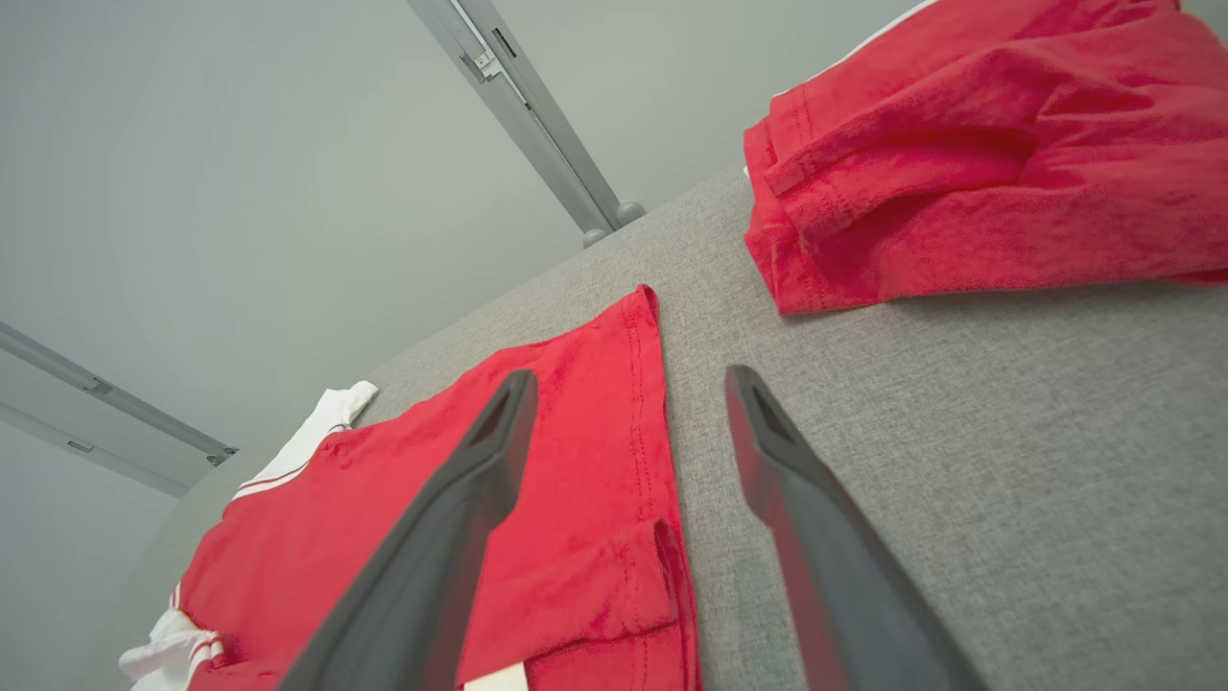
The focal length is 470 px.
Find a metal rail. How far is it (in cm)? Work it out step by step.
Position in the image: (536, 124)
Opposite edges: (501, 124), (547, 91)
Span in the image = sqrt((547 - 501)**2 + (124 - 91)**2) = 57 px
True span ~ 6.9 cm
Distance from the camera = focal length * true span / span in the image = 470 * 6.9 / 57 = 56.9 cm
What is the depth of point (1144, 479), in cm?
11.4
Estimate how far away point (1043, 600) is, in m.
0.11
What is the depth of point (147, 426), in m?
0.92
